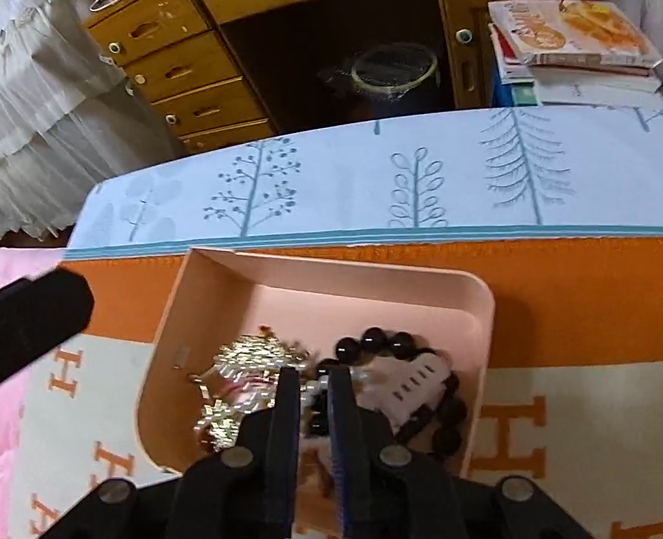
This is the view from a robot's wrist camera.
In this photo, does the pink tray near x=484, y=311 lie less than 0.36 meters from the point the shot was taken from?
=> yes
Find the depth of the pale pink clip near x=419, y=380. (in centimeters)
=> Around 16.1 centimeters.
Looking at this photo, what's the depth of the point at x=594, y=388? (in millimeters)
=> Somewhere near 173 millimeters.
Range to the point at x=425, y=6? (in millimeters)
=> 756 millimeters, roughly.
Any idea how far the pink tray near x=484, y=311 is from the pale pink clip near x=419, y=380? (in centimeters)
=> Around 4.8 centimeters, point to point.
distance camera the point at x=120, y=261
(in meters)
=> Maybe 0.329 meters.
